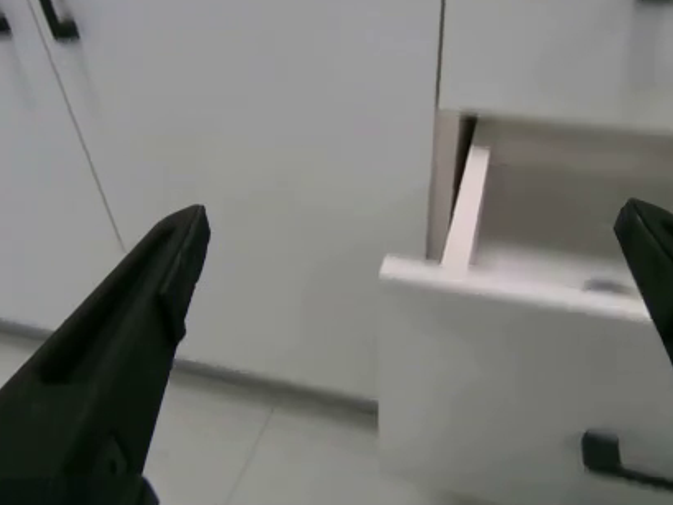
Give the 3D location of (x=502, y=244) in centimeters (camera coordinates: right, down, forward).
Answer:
(18.2, -0.8, 56.7)

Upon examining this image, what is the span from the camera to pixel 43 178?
0.637 m

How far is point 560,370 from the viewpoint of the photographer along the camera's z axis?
300 millimetres

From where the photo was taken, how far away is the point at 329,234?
55.7cm

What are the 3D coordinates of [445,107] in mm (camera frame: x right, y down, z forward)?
(92, -121, 442)

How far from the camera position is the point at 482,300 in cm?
28.6

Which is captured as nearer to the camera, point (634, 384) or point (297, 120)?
point (634, 384)

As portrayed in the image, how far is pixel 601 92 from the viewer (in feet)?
1.307

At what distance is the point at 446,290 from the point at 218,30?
1.040 ft

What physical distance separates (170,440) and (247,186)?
420 mm

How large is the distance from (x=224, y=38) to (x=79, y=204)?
0.975ft

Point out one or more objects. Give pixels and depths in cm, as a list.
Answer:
- open drawer (514, 361): 30.6 cm

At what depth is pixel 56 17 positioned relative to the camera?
49.7cm

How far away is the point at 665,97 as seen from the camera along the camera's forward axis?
38.6cm

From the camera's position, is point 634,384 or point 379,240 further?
point 379,240

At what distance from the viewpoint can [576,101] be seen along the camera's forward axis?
1.336 feet

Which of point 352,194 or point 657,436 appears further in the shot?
point 352,194

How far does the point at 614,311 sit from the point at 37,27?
549 millimetres
